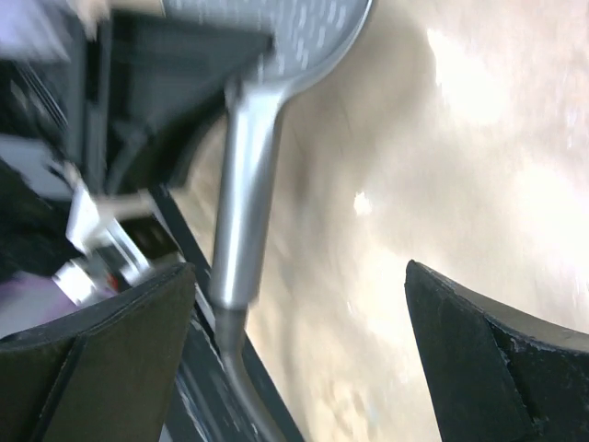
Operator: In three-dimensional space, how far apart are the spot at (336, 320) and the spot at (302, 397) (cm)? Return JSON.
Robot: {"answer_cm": 7.9}
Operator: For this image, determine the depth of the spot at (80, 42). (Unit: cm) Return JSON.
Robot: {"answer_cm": 18.2}
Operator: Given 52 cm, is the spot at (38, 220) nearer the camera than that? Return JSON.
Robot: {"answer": true}
